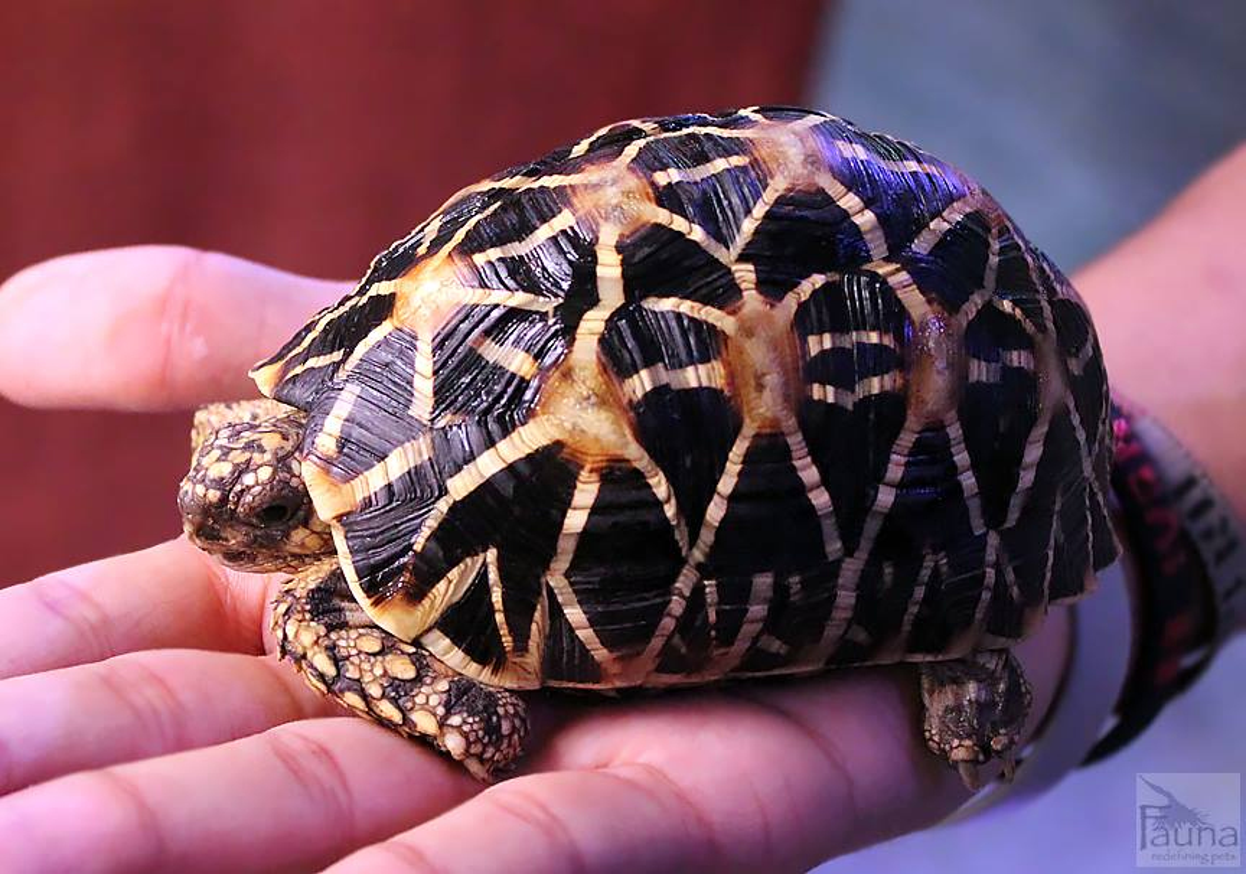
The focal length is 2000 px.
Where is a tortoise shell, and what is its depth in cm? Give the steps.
Location: (708, 414)
Edge pixels: (264, 391), (1106, 397)
Size in the image = sqrt((1106 - 264)^2 + (397 - 391)^2) = 842 px
Actual size: about 11.5 cm
Depth = focal length * actual size / size in the image = 2000 * 11.5 / 842 = 27.3 cm
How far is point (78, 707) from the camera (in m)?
0.256
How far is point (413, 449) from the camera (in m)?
0.270
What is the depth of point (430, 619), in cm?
27.2
